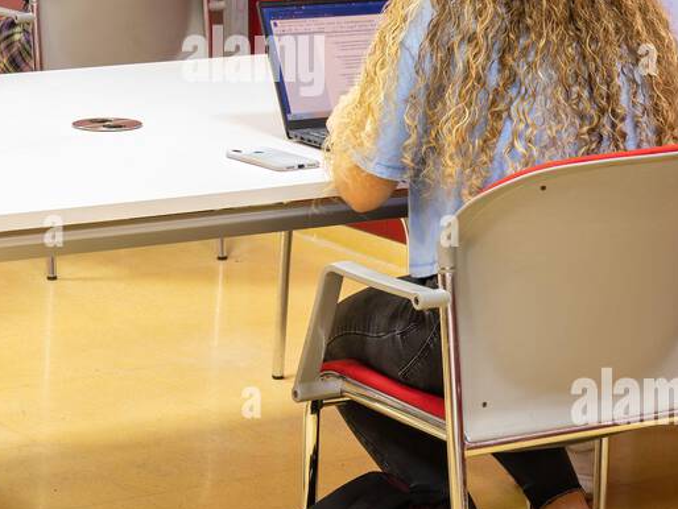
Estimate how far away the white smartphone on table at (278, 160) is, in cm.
293.8
